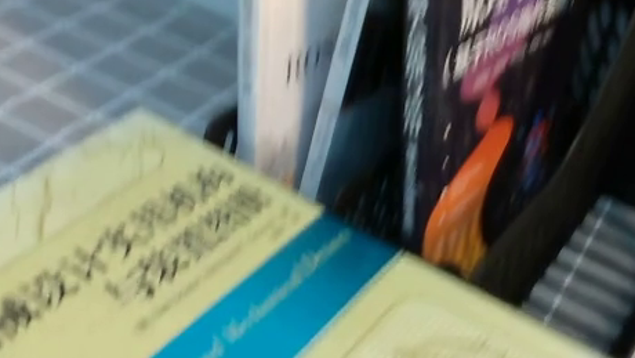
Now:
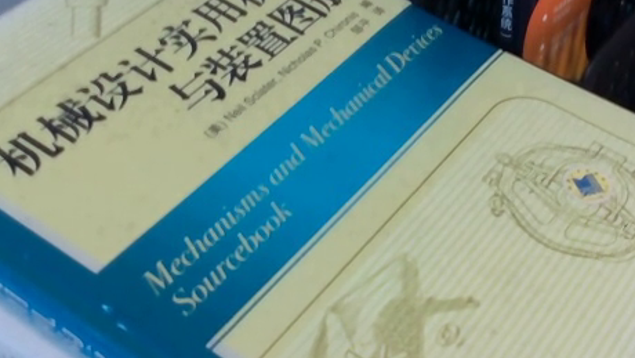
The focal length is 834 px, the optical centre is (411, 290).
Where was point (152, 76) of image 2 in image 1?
[88, 275]
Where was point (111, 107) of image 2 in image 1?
[49, 303]
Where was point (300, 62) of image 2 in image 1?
[223, 263]
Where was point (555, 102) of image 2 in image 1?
[446, 299]
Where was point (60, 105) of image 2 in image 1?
[2, 301]
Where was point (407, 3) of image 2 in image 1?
[321, 208]
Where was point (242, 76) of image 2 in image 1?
[170, 276]
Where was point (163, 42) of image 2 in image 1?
[101, 243]
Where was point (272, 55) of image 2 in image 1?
[199, 256]
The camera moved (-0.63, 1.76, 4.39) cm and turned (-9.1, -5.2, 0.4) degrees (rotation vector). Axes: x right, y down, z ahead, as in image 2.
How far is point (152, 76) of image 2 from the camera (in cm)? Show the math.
Same point in image 1: (88, 275)
Lens distortion: small
With the camera's turn undone = (88, 275) rotated by (9.1, 5.2, -0.4) degrees = (168, 145)
Parallax in y = 145 - 76 = 69 px
Pixels from centre = 145 - 290 = -145 px
Depth = (focal length * move down - pixels from centre * move ahead) / parallax = (834 * 1.76 - (-145) * 4.39) / 69 = (1467.84 - (-636.55)) / 69 = 2104.39 / 69 = 30.5 cm
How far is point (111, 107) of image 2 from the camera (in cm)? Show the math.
Same point in image 1: (49, 303)
Lens distortion: small
With the camera's turn undone = (49, 303) rotated by (9.1, 5.2, -0.4) degrees = (133, 174)
Parallax in y = 174 - 107 = 67 px
Pixels from centre = 174 - 290 = -116 px
Depth = (focal length * move down - pixels from centre * move ahead) / parallax = (834 * 1.76 - (-116) * 4.39) / 67 = (1467.84 - (-509.24)) / 67 = 1977.08 / 67 = 29.5 cm
